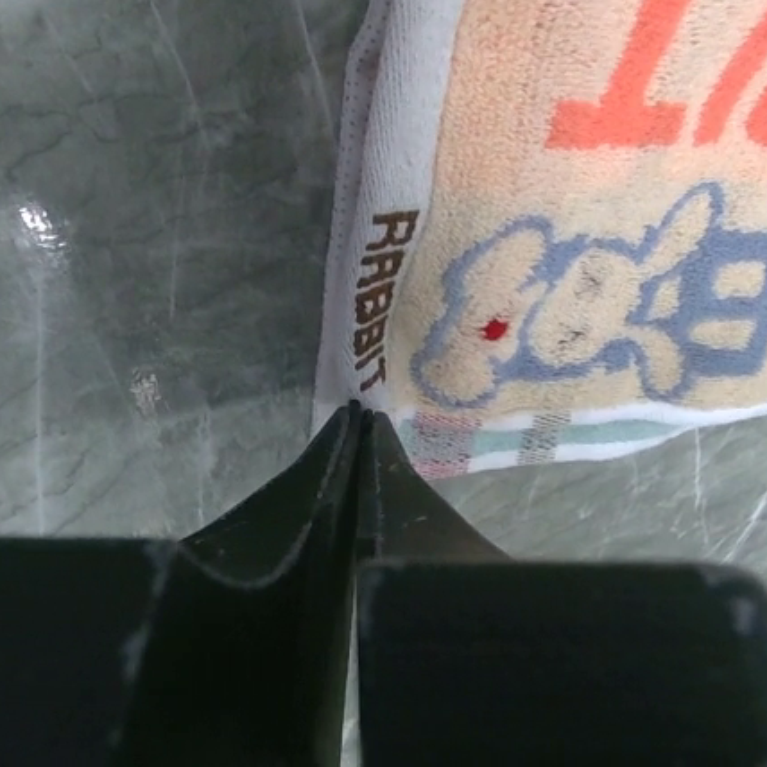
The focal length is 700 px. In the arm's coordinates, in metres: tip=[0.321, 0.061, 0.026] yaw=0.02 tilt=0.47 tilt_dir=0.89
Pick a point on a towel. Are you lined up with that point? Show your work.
Towel: at (649, 203)
Where the gripper would land: (348, 394)
Offset right in the picture ~ 0.068 m
Offset up in the picture ~ 0.040 m
Picture right, in the arm's axes = (cos(yaw), sin(yaw)) = (cos(0.02), sin(0.02)) = (1.000, 0.020)
Picture up, in the arm's axes = (-sin(yaw), cos(yaw)) = (-0.020, 1.000)
Move = offset right * picture right + offset up * picture up = 0.068 * (1.000, 0.020) + 0.040 * (-0.020, 1.000) = (0.067, 0.041) m
Target = tip + move = (0.321, 0.061) + (0.067, 0.041) = (0.388, 0.102) m
Distance to move = sqrt(0.067**2 + 0.041**2) = 0.079 m
Lined up (within 0.02 m)? 0.079 >= 0.02, so no
